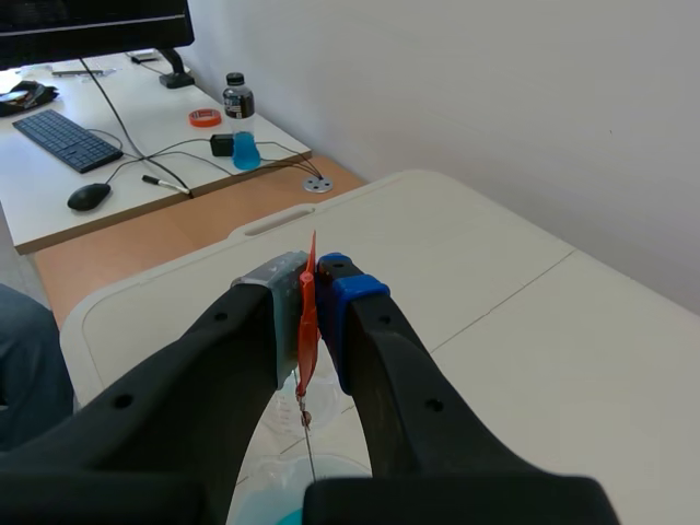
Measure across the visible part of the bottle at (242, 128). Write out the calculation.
Physical size ≈ 23.1 cm
Endpoints: (235, 72), (248, 168)
Size in the image = √((248 - 235)² + (168 - 72)²) = 97 px
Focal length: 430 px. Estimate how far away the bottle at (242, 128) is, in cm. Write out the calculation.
Depth = focal length × physical size / size in the image = 430 × 23.1 / 97 = 102.4 cm
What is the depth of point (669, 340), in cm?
43.1
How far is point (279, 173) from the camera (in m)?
1.100
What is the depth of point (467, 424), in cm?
6.2
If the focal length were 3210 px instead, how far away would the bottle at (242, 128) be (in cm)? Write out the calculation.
Depth = focal length × physical size / size in the image = 3210 × 23.1 / 97 = 764.4 cm
